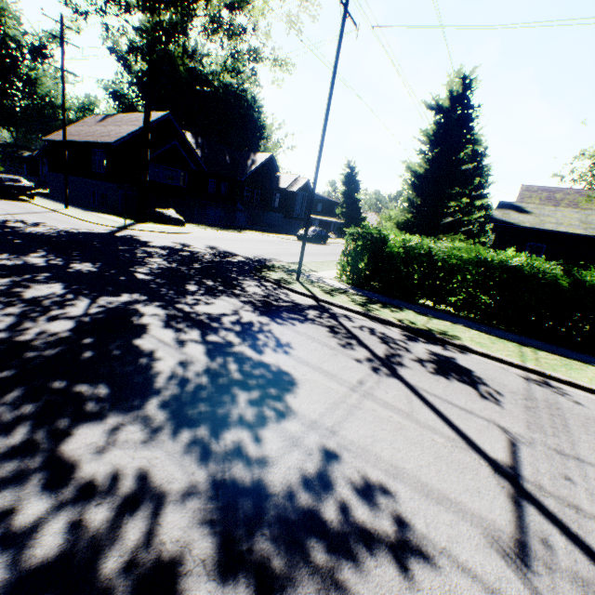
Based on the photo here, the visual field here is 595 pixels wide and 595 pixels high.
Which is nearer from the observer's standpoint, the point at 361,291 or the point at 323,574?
the point at 323,574

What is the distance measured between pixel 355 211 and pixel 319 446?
56.5 metres

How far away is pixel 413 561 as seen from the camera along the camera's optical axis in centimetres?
235

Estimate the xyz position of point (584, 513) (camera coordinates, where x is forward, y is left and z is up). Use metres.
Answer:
(3.12, -3.01, -2.27)

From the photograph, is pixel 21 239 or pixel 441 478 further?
pixel 21 239

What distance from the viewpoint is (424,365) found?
610 centimetres

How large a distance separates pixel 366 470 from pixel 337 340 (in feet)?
11.7

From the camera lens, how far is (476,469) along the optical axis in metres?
3.48

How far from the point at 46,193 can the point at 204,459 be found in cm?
4877

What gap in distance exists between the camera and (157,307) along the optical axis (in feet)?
21.7

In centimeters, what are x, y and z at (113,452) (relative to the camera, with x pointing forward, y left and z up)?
(283, 175, -147)

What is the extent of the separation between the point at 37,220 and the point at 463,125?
22160 millimetres

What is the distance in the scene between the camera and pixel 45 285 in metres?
6.70

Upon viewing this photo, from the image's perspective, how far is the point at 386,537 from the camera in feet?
8.18

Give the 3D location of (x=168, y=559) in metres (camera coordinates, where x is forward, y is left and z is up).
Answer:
(2.08, 0.90, -1.83)

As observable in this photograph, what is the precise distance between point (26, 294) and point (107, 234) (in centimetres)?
986

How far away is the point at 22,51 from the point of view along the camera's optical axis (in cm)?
6825

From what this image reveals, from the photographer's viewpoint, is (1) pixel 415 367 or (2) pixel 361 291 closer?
(1) pixel 415 367

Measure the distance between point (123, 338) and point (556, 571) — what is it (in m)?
5.89

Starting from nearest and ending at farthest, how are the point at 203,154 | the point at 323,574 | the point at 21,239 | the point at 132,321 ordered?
1. the point at 323,574
2. the point at 132,321
3. the point at 21,239
4. the point at 203,154

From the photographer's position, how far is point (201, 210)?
36.7 metres

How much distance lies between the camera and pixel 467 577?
230 cm

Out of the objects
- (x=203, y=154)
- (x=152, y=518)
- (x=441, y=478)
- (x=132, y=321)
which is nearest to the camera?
(x=152, y=518)
